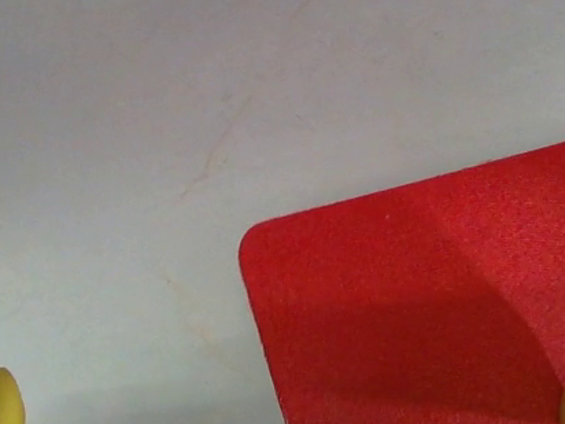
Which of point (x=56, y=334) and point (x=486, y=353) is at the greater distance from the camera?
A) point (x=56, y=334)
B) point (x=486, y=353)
A)
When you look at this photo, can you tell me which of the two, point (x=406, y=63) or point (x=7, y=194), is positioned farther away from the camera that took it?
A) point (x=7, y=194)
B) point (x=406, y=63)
A)
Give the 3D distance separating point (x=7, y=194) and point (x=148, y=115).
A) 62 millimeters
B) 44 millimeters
B)
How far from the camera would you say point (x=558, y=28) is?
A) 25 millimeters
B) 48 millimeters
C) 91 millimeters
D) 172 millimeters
C)
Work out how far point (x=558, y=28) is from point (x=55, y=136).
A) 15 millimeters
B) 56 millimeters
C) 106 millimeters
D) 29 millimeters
C)
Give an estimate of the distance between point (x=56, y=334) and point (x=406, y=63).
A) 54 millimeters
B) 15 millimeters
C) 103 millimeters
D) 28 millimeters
C)
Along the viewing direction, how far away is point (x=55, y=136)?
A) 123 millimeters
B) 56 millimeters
A)
